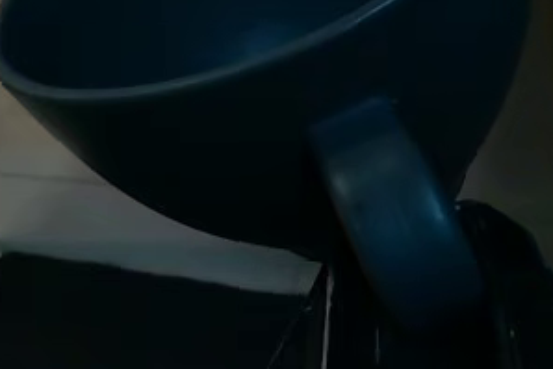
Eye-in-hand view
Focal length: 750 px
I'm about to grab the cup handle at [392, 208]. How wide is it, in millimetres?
11 mm
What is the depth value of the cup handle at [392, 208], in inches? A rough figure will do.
3 in
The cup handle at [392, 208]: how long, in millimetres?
27 mm
